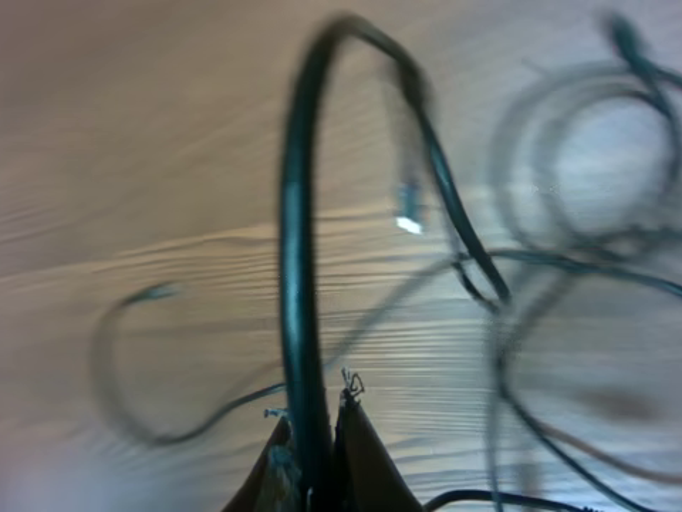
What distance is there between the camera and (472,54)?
11.25 inches

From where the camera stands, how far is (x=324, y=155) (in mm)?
331

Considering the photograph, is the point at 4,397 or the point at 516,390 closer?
the point at 516,390

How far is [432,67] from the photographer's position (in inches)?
11.65

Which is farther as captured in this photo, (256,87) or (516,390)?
(256,87)

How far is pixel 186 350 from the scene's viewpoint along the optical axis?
397 mm

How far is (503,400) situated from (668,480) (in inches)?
3.66

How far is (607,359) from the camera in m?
0.265

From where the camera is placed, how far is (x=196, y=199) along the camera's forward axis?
382mm

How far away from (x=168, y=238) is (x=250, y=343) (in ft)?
0.390

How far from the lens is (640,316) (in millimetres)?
257

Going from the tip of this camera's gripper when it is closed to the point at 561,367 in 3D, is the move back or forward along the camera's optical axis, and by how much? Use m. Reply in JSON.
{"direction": "forward", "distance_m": 0.180}

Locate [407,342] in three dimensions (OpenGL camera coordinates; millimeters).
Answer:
(45, -58, -314)

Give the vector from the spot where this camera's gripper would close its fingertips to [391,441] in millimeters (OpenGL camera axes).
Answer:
(37, -95, -228)

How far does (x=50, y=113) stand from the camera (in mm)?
454

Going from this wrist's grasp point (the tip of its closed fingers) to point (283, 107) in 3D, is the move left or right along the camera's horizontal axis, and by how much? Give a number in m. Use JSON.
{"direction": "left", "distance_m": 0.042}

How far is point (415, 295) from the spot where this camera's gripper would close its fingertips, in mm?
221

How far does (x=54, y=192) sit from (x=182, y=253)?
0.178 meters

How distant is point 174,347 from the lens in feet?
1.319

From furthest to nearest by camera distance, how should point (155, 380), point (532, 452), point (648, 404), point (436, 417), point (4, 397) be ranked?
point (4, 397)
point (155, 380)
point (436, 417)
point (532, 452)
point (648, 404)

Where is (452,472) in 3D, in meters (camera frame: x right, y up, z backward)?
(0.074, -0.144, -0.307)

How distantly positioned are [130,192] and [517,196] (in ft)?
1.073

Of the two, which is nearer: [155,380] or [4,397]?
[155,380]

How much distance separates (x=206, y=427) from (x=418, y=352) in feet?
0.666

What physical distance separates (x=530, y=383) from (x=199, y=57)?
34.5 cm

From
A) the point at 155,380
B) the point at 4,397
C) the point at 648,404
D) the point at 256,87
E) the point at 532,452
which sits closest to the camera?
the point at 648,404

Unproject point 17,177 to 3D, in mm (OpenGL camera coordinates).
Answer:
(-344, 84, -481)
